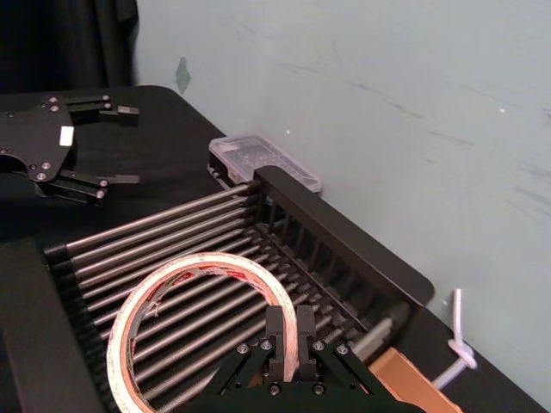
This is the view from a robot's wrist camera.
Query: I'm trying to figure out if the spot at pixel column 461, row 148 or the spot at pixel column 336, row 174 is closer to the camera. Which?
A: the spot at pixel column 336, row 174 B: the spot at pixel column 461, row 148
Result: B: the spot at pixel column 461, row 148
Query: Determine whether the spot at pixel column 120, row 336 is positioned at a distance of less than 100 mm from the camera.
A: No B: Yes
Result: A: No
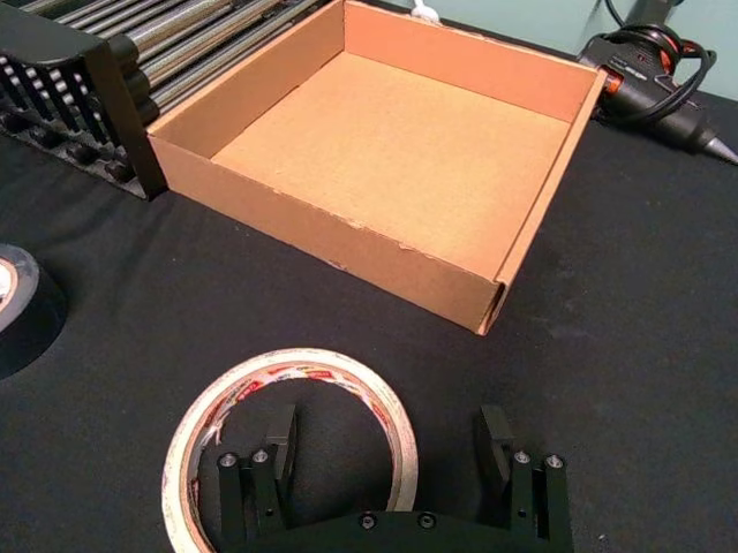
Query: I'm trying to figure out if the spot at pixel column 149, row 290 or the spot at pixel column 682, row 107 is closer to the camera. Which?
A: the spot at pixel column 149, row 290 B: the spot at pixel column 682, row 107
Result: A: the spot at pixel column 149, row 290
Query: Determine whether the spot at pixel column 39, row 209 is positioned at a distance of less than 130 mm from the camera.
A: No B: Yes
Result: A: No
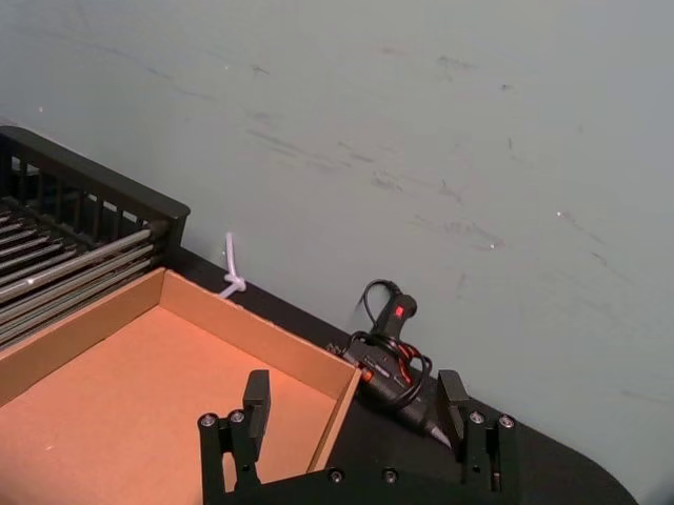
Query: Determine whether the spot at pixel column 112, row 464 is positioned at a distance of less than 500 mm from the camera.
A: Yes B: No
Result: A: Yes
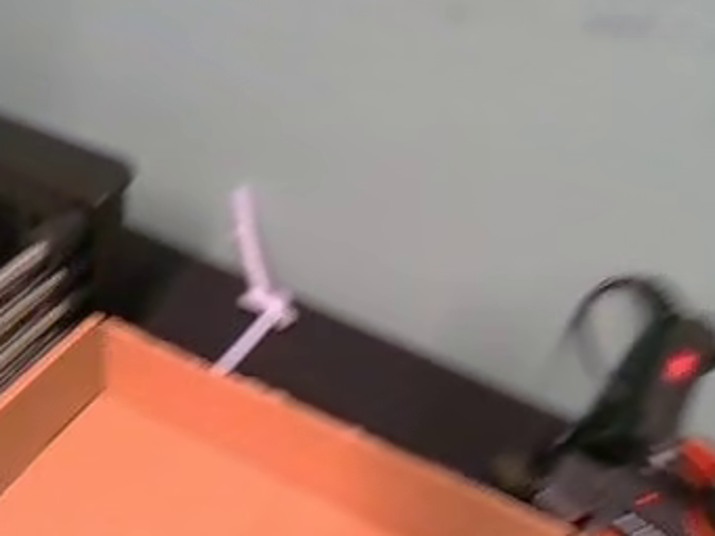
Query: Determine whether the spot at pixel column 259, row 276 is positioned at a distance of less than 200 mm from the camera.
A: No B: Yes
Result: A: No
